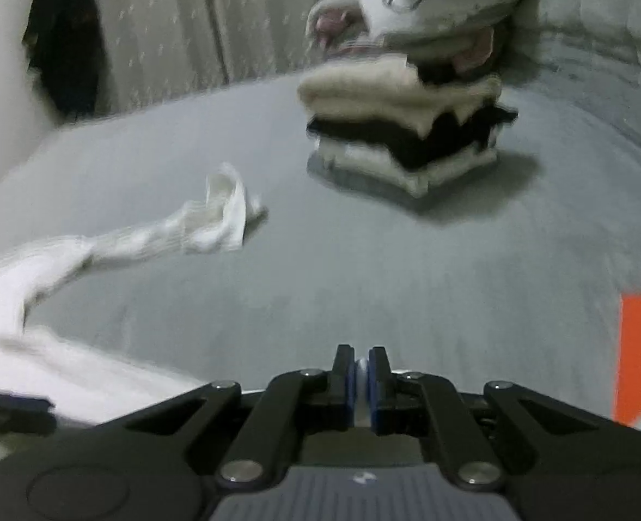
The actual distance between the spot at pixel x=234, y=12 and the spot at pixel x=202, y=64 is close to 15.8 in.
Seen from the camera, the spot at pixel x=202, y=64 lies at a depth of 92.5 in.
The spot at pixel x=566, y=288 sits 9.8 in from the camera.
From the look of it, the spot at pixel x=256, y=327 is 11.6 in from the camera.
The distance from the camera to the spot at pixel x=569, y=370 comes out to 7.7 in.
